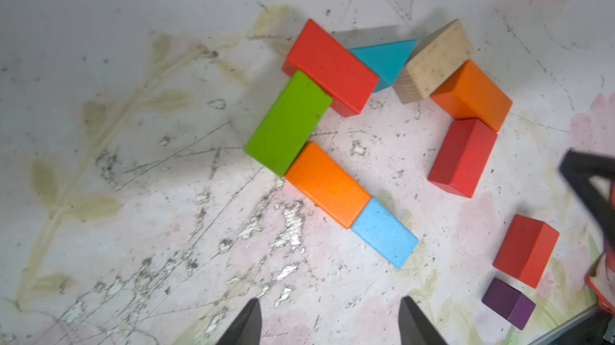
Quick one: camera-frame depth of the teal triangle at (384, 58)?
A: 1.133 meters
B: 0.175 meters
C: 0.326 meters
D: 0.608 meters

B

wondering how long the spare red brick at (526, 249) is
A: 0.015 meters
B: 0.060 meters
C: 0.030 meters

B

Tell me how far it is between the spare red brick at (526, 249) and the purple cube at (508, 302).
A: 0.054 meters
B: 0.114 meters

A

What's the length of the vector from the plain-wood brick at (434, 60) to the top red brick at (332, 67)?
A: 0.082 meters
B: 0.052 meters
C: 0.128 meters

A

